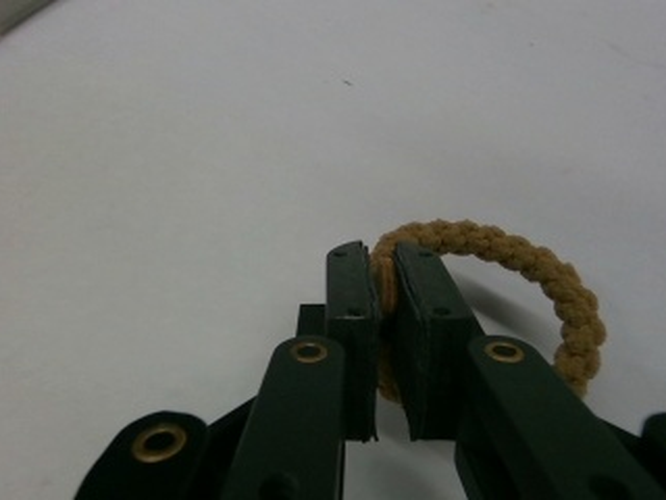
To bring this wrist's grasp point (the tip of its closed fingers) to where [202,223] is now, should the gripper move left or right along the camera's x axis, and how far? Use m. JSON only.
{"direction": "left", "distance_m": 0.054}

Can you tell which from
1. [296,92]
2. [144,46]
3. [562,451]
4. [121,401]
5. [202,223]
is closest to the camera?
[562,451]

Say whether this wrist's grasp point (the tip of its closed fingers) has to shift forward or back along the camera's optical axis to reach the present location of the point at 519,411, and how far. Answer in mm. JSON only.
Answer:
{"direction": "back", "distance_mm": 59}

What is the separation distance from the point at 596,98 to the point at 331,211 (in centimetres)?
11.2

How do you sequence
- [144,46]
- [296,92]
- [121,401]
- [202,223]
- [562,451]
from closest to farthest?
[562,451] < [121,401] < [202,223] < [296,92] < [144,46]

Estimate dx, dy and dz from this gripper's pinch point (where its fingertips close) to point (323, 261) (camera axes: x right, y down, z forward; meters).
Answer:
(-0.013, -0.003, 0.029)

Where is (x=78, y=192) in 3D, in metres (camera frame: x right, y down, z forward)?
(-0.092, -0.021, 0.163)

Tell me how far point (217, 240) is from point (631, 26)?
196mm

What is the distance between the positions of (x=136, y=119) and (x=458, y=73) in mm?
131

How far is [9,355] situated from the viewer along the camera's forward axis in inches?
5.20

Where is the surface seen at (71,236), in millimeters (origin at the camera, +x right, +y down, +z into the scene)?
(-88, -5, 153)

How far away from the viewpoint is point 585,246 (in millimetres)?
138

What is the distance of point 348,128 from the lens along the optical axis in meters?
0.171

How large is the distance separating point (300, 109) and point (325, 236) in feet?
0.199

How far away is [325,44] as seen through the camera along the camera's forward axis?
0.651 ft

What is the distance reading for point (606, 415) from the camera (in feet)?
0.368

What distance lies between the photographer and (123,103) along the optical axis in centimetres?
18.7

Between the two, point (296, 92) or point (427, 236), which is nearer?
point (427, 236)

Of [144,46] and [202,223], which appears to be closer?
[202,223]

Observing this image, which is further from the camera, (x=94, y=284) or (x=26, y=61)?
(x=26, y=61)

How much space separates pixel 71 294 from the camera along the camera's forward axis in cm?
14.1

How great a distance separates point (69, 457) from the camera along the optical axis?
116 millimetres

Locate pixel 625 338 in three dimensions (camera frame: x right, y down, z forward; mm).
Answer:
(80, 24, 123)

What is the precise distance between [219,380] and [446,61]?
152mm

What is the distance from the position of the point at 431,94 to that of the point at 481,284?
0.084 meters

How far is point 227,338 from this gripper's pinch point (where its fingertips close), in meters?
0.048

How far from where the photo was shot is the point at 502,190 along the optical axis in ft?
0.497
